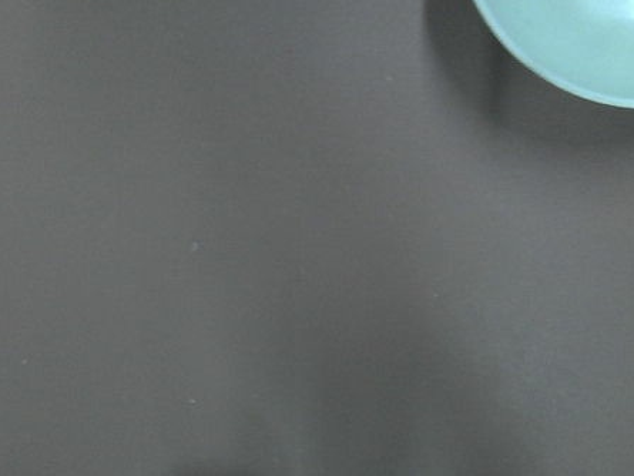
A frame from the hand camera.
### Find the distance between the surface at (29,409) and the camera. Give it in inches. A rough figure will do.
Somewhere near 14 in.

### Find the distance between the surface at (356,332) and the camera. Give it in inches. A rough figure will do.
Somewhere near 12 in.

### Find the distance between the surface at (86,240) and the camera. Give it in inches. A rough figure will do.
Somewhere near 13 in.

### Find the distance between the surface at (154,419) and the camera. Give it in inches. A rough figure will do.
Somewhere near 13 in.

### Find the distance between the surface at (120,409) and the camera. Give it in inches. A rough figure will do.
Somewhere near 13 in.

